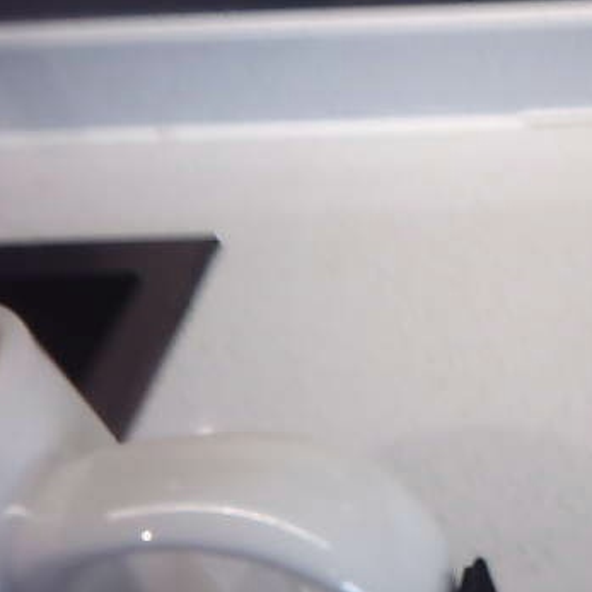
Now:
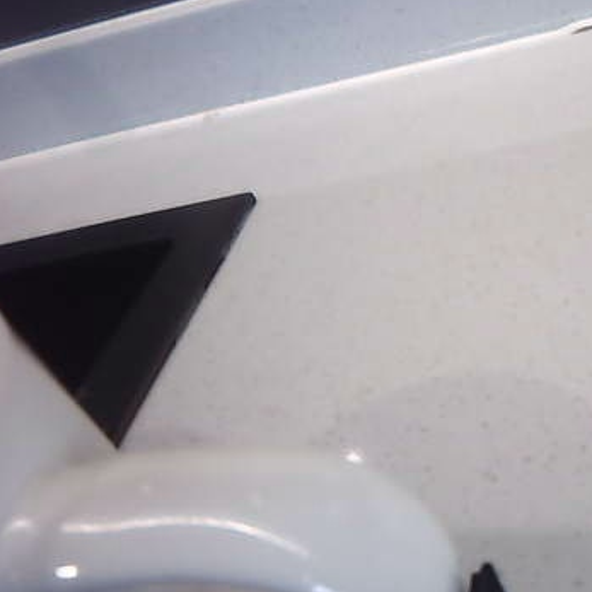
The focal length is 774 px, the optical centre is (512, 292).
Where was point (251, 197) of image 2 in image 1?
[216, 242]
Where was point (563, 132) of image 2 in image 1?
[513, 232]
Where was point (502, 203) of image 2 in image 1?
[458, 297]
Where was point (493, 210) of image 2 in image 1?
[451, 303]
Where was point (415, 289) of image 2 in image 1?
[380, 373]
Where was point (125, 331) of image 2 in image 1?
[96, 373]
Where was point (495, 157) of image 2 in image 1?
[452, 246]
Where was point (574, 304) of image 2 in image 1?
[521, 414]
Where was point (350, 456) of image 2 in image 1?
hidden
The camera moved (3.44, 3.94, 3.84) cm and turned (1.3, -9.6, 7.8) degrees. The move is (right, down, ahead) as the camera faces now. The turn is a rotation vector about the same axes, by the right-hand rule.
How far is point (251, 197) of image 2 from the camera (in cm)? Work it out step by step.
Same point in image 1: (216, 242)
Lens distortion: small
Without the rotation = (216, 242) rotated by (-1.3, 9.6, -7.8) degrees = (354, 292)
Shift in x = 354 − 251 = 103 px
Pixels from centre = 354 − 512 = -158 px
Depth = (focal length × move right − pixels from centre × move ahead) ÷ shift = (774 × 3.44 − (-158) × 3.84) ÷ 103 = (2662.56 − (-606.72)) ÷ 103 = 3269.28 ÷ 103 = 31.7 cm
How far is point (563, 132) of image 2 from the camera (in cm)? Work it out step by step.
Same point in image 1: (513, 232)
Lens distortion: small
Without the rotation = (513, 232) rotated by (-1.3, 9.6, -7.8) degrees = (636, 240)
Shift in y = 240 − 132 = 108 px
Pixels from centre = 240 − 292 = -52 px
Depth = (focal length × move down − pixels from centre × move ahead) ÷ shift = (774 × 3.94 − (-52) × 3.84) ÷ 108 = (3049.56 − (-199.68)) ÷ 108 = 3249.24 ÷ 108 = 30.1 cm
